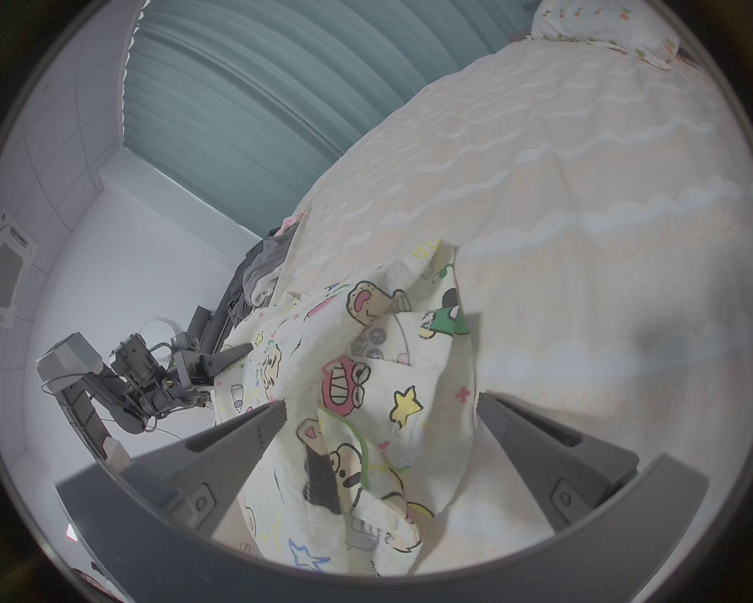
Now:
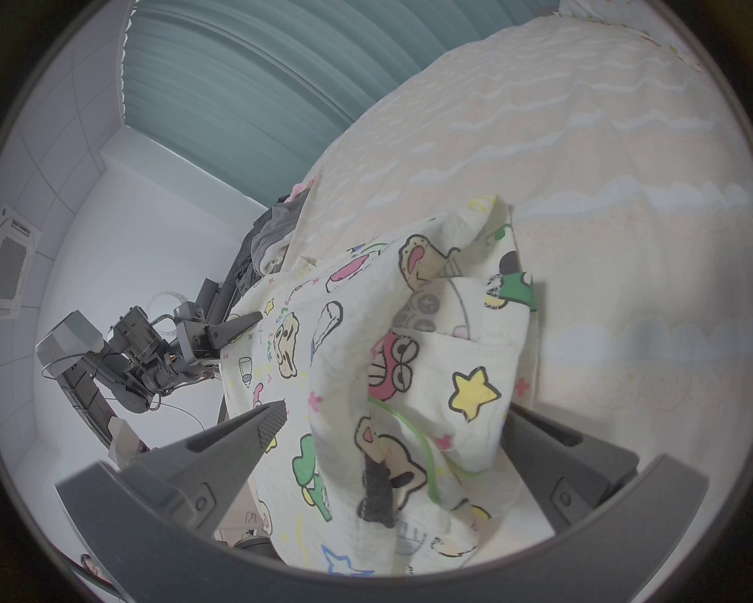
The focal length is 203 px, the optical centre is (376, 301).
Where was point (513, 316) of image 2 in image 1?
[439, 344]
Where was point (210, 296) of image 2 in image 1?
[202, 323]
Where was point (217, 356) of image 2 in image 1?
[211, 383]
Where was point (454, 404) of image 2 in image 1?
[393, 416]
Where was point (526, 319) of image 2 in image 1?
[448, 347]
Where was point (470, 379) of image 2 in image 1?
[405, 396]
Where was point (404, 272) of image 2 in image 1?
[351, 311]
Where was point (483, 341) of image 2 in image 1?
[416, 365]
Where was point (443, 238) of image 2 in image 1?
[388, 282]
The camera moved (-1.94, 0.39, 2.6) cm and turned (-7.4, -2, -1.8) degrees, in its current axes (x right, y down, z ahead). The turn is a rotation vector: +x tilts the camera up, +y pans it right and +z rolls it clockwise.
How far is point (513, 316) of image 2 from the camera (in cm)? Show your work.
In image 1: (439, 344)
Lens distortion: too large to triangulate
Depth by eye ≈ 6.9 cm
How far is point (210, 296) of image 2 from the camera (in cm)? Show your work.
In image 1: (202, 323)
Lens distortion: too large to triangulate
Depth by eye ≈ 183.4 cm
